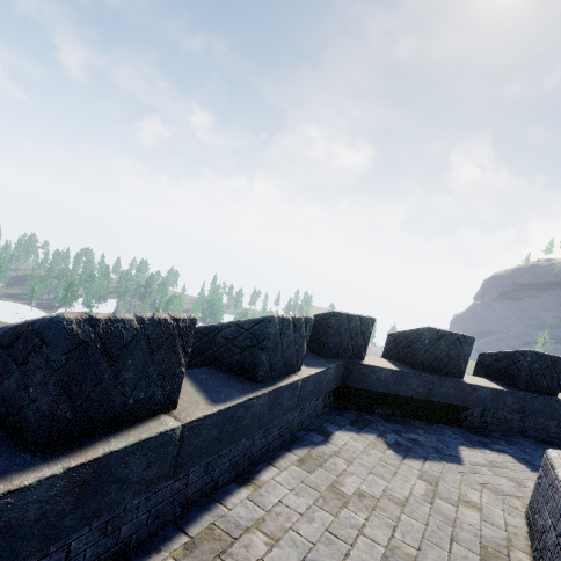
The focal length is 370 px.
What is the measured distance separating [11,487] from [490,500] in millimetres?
6217

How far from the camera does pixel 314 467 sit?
5111 mm

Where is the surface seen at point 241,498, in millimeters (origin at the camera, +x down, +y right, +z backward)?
(2458, -443, -3994)

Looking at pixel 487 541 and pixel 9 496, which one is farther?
pixel 487 541

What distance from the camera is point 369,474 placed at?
5333mm

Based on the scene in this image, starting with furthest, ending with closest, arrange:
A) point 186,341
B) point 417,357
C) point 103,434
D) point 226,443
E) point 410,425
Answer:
point 417,357, point 410,425, point 226,443, point 186,341, point 103,434

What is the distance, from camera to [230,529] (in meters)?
3.48

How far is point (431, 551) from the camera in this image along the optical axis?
13.1ft

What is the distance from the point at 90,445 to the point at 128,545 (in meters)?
1.09

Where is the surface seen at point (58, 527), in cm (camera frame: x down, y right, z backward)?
(160, -142, -221)

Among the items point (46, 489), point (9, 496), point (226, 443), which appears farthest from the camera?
point (226, 443)

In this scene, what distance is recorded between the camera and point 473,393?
8.71m

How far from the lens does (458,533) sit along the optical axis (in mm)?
4445

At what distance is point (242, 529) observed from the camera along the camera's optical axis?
3.53m

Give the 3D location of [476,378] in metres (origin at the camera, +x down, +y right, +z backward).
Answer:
(2.56, 4.93, -9.61)

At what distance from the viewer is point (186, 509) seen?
3.53 meters

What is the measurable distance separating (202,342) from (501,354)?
8589 mm

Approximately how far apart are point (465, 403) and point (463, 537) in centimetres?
475

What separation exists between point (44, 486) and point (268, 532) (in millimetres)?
2384

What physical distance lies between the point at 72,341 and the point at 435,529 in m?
4.59

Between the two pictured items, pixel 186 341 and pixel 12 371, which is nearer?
pixel 12 371

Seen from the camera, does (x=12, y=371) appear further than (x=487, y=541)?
No

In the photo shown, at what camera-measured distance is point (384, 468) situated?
18.3ft
